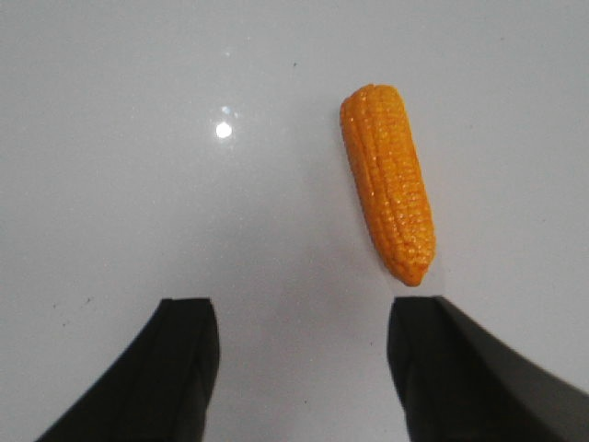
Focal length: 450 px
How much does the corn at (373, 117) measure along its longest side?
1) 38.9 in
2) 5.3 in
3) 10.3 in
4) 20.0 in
2) 5.3 in

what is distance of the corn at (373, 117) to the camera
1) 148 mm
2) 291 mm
2) 291 mm

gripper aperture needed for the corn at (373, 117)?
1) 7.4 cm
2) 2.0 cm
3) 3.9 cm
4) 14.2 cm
3) 3.9 cm

